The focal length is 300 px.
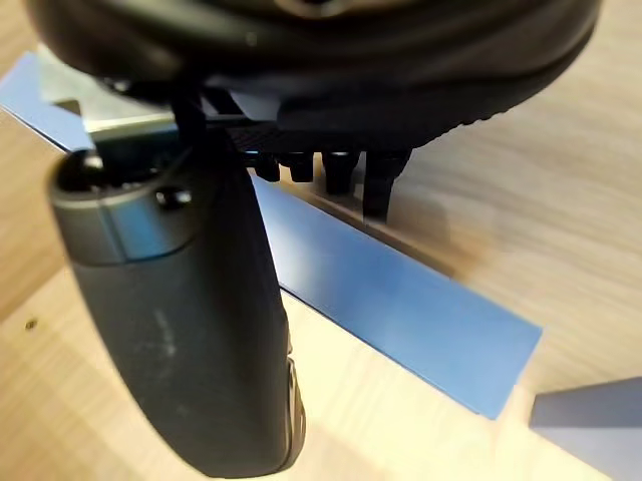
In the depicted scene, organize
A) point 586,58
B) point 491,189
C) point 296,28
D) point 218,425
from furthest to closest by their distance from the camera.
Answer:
1. point 491,189
2. point 586,58
3. point 218,425
4. point 296,28

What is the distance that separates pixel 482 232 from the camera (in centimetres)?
16.1

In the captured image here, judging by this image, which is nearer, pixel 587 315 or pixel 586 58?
pixel 586 58

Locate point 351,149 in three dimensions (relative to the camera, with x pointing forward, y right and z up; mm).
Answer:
(84, 7, 26)

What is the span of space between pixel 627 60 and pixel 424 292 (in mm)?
101

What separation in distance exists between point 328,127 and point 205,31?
0.027 m

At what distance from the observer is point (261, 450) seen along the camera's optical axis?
0.070 m

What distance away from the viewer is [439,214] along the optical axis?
164mm

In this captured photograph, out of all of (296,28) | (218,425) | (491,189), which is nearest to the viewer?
(296,28)

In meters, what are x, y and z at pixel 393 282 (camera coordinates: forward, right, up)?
(0.125, 0.028, -0.016)

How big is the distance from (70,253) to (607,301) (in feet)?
0.734

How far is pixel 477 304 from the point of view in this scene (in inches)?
4.77

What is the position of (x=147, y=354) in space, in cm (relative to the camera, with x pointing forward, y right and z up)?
(5.3, -3.1, -1.9)

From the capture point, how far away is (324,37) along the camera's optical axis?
1.56 inches

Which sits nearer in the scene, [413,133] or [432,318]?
[413,133]

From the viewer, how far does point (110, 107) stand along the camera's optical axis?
0.047m

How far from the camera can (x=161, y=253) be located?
0.151 ft

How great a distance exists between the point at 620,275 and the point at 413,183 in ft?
0.359

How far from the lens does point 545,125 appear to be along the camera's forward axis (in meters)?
0.117

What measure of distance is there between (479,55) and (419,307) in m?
0.096

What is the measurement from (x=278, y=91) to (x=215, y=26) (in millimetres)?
12

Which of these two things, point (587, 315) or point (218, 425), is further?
point (587, 315)

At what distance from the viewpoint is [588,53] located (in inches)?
3.83
